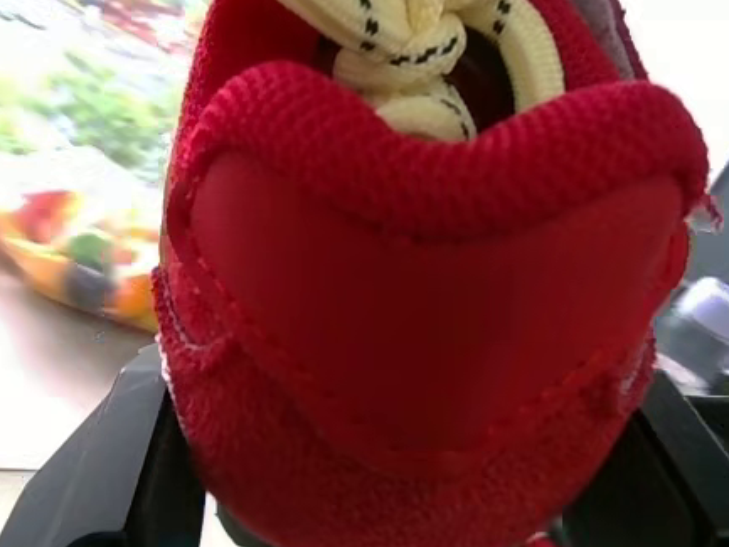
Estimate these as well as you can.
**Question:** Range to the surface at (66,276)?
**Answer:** Approximately 37.8 cm.

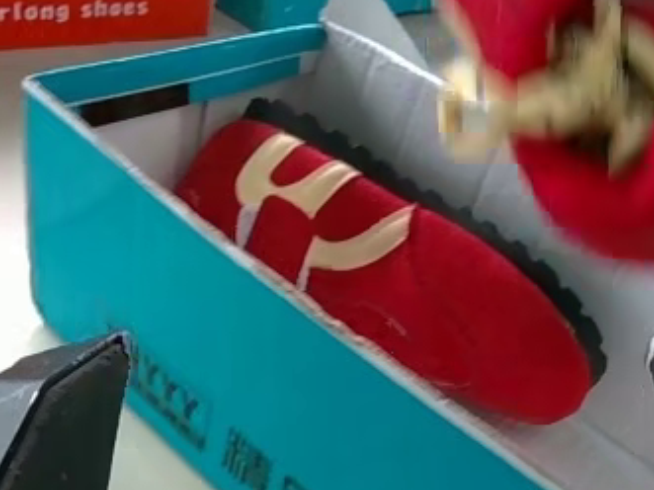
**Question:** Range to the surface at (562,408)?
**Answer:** Approximately 23.3 cm.

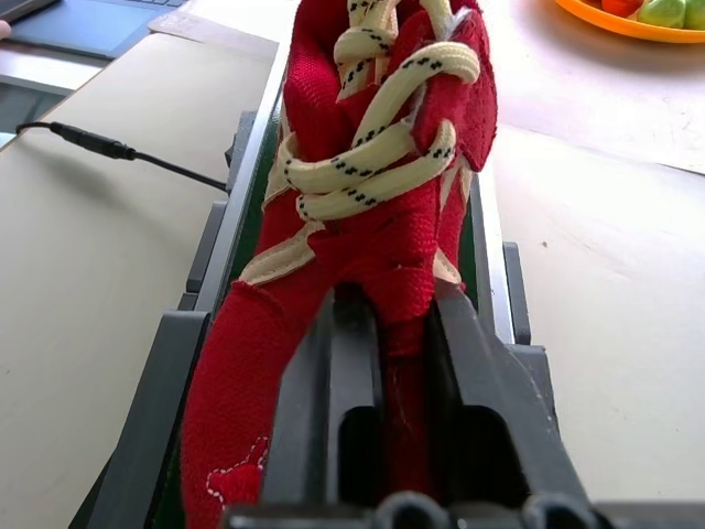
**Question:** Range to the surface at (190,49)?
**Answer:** Approximately 29.0 cm.

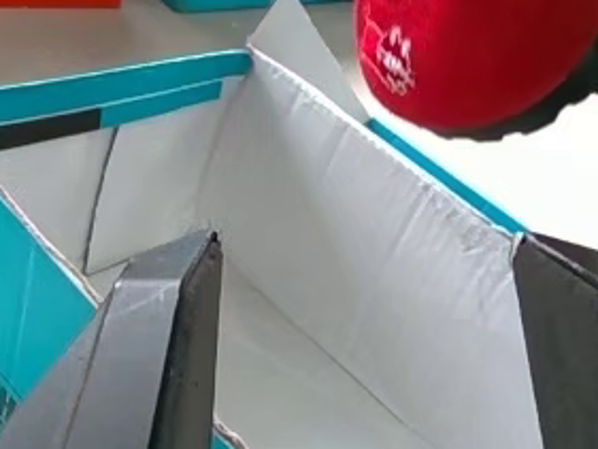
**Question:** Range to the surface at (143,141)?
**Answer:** Approximately 28.3 cm.

